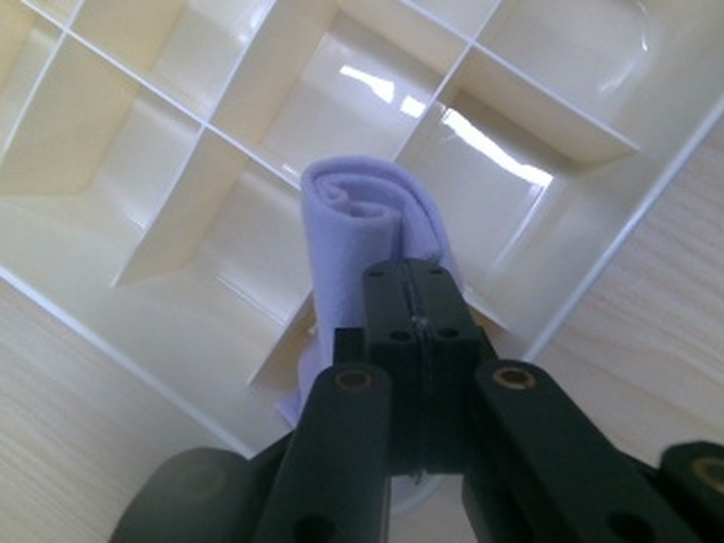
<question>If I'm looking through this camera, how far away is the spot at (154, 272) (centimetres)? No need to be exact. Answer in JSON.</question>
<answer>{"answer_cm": 19}</answer>
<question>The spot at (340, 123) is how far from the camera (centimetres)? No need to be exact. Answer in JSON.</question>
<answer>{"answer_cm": 20}</answer>
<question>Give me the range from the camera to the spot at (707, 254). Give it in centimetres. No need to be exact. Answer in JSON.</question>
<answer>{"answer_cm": 18}</answer>
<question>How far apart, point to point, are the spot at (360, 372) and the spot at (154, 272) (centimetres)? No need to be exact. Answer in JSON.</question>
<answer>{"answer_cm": 14}</answer>
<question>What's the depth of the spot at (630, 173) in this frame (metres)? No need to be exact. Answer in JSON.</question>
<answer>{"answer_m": 0.13}</answer>
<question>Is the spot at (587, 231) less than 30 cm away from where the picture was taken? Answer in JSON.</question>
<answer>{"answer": true}</answer>
